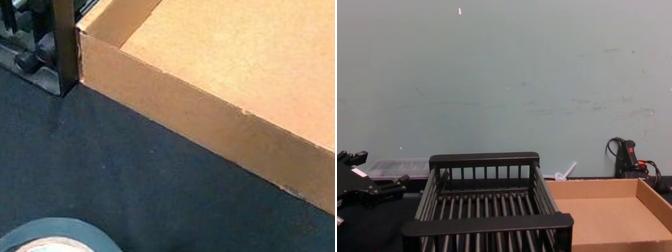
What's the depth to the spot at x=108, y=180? I'd estimate 8.7 inches.
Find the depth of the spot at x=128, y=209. Its depth is about 8.4 inches.
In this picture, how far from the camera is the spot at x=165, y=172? 8.9 inches, roughly.
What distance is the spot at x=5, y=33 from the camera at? It's about 9.5 inches away.
